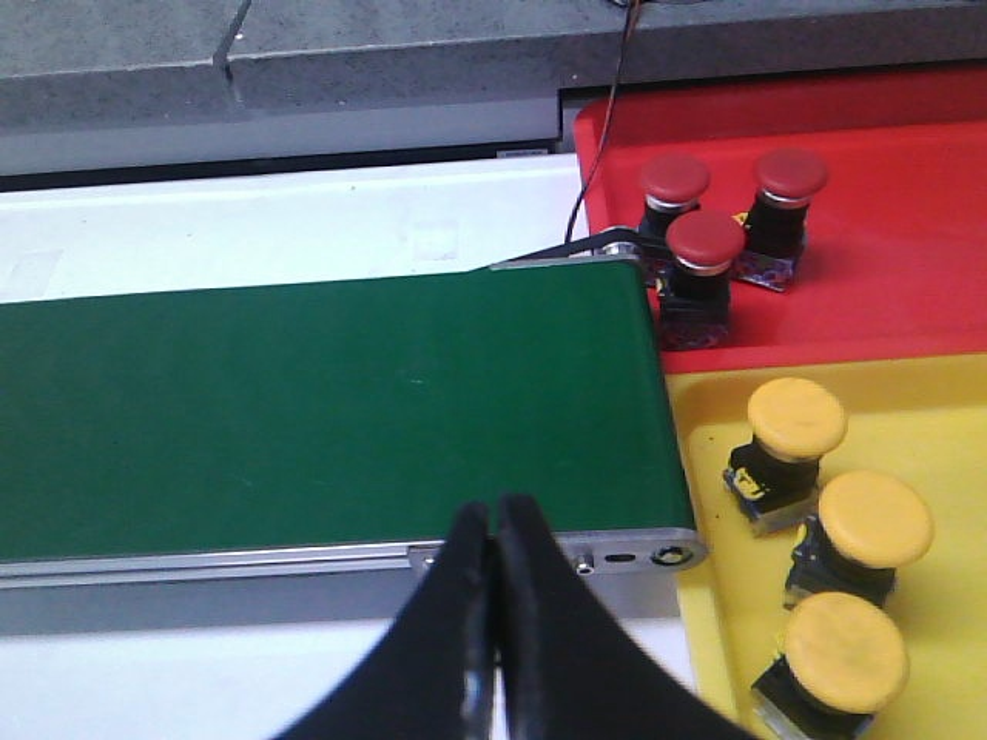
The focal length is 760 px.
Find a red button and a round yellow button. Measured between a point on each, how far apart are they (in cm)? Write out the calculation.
Red button: pixel (676, 178), depth ~ 41.0 cm
Round yellow button: pixel (844, 646), depth ~ 24.9 cm
Difference across the image ~ 19.0 cm
Depth difference = 41.0 - 24.9 = 16.1 cm
Straight-line distance = sqrt(difference across the image**2 + depth difference**2) = sqrt(19.0**2 + 16.1**2) = 24.9 cm
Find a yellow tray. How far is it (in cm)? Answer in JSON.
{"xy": [916, 412], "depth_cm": 39.0}
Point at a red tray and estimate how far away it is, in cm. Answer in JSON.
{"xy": [889, 285], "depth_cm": 44.7}
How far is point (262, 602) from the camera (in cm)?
35.7
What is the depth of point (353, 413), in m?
0.335
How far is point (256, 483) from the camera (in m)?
0.316
